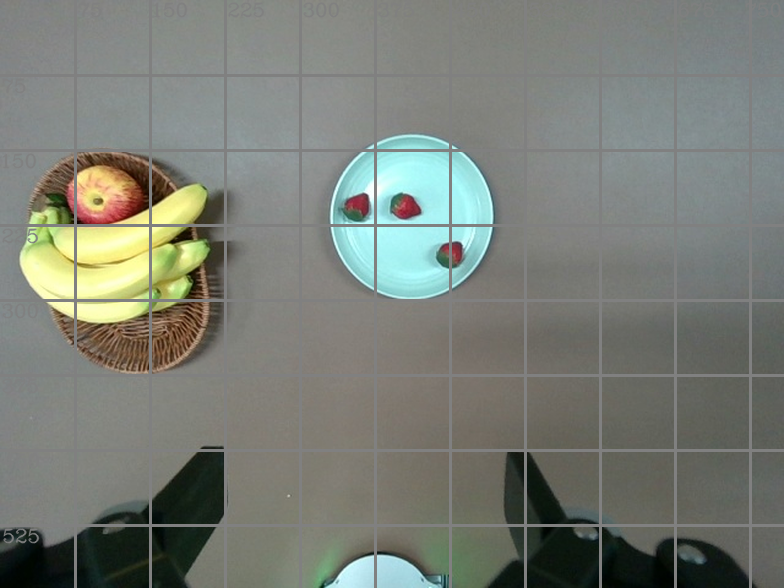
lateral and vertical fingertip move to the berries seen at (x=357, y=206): left 3.7cm, up 13.7cm
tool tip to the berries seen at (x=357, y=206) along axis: 41.9cm
